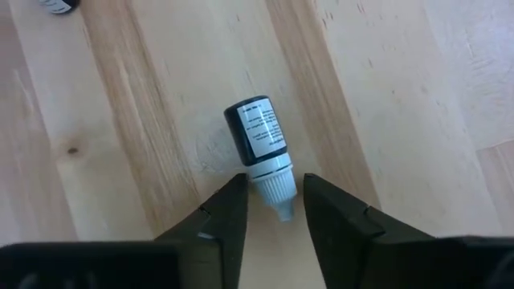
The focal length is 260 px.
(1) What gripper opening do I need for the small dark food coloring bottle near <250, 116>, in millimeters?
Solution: I'd put it at 16 millimeters.
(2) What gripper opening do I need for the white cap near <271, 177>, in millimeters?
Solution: I'd put it at 13 millimeters.
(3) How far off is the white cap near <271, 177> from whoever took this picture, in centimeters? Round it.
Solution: Roughly 10 centimeters from the viewpoint.
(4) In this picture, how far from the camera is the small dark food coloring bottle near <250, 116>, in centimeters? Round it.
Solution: That's 10 centimeters.
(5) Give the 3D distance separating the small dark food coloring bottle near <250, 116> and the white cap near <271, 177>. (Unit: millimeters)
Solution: That's roughly 23 millimeters.
